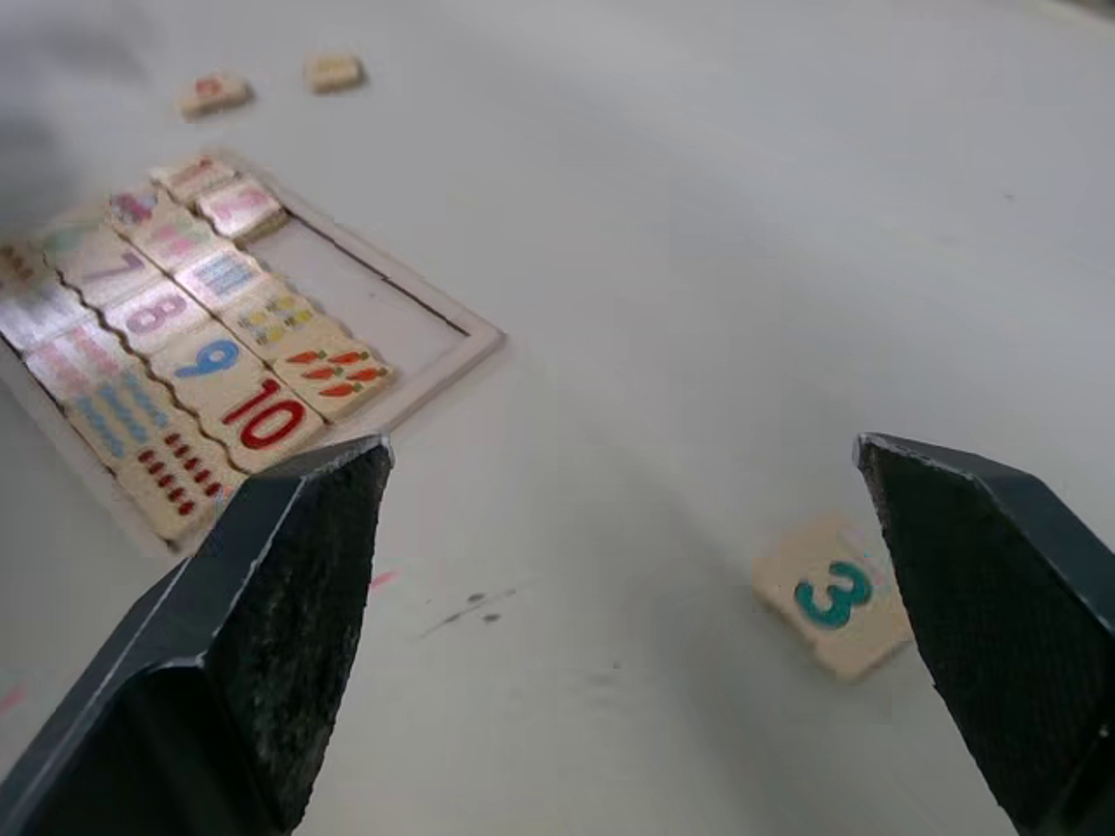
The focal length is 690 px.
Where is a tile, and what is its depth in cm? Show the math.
Location: (164, 312)
Edge pixels: (124, 335), (188, 296)
Size in pixels = sqrt((188 - 124)^2 + (335 - 296)^2) = 75 px
Actual size: about 2.6 cm
Distance from the camera = focal length * actual size / size in pixels = 690 * 2.6 / 75 = 23.9 cm
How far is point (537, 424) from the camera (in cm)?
21.9
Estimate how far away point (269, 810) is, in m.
0.064
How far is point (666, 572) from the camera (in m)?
0.185
